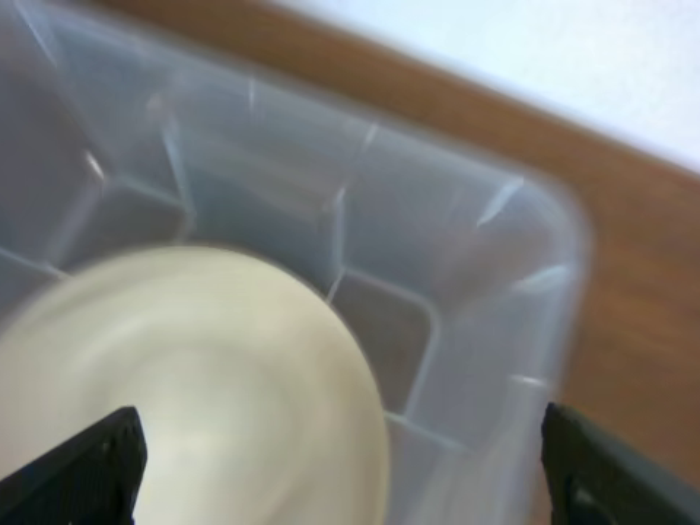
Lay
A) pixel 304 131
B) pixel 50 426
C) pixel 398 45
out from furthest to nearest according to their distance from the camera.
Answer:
pixel 398 45 > pixel 50 426 > pixel 304 131

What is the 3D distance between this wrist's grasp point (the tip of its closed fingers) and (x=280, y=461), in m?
0.160

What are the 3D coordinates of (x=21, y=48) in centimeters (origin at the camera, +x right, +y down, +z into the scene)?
(-16.1, -10.4, 22.3)

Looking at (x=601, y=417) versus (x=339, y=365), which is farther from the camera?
(x=601, y=417)

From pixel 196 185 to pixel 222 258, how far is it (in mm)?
69

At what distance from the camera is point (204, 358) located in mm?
252

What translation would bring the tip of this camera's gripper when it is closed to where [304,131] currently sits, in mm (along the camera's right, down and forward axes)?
(-16, -91, 111)

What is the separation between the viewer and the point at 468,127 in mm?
346

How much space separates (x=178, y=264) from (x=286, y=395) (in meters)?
0.088

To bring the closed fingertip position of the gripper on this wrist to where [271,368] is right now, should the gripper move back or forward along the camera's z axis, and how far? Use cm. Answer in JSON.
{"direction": "forward", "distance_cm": 15.3}

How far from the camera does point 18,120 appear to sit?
31.7cm

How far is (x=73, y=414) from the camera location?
0.238m

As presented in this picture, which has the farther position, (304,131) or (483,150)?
(483,150)

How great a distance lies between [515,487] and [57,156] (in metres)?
0.355

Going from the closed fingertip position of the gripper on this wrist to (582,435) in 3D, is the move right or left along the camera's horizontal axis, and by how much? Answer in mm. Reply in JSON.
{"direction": "right", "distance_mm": 42}

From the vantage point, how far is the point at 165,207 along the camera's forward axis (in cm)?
30.4

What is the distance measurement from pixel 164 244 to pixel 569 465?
0.883ft

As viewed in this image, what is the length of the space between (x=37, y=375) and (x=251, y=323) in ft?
0.358

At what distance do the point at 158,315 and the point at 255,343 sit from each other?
0.055 meters

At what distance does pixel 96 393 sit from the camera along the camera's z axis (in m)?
0.243

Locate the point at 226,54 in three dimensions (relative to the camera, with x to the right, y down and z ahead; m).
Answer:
(-0.093, -0.156, 0.350)

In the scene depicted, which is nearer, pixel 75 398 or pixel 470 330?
pixel 75 398

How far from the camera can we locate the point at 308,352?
24.1cm

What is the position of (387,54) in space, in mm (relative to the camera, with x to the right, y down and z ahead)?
(28, -159, 362)

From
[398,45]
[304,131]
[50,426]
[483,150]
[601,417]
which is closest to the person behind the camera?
[304,131]

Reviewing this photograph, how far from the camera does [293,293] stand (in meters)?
0.234

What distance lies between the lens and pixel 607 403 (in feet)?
0.950
